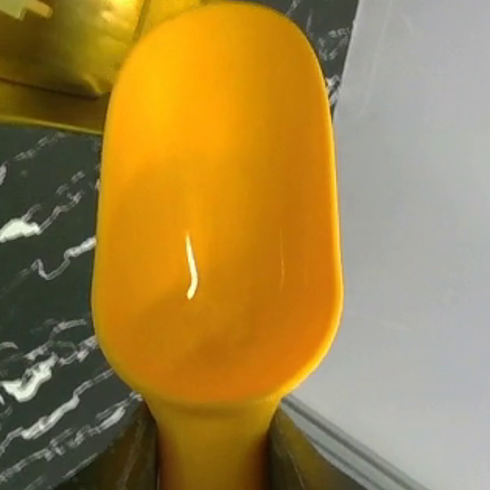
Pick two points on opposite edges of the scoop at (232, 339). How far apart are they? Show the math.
True span: about 4.7 cm
Endpoints: (98, 339), (332, 339)
Apparent span = 332 - 98 = 234 px
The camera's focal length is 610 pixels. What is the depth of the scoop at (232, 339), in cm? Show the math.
Depth = focal length * true span / apparent span = 610 * 4.7 / 234 = 12.3 cm
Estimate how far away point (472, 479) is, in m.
0.680
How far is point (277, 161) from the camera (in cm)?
12.8
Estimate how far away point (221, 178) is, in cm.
12.8
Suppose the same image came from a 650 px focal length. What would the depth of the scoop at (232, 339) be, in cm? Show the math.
Depth = focal length * true span / apparent span = 650 * 4.7 / 234 = 13.1 cm
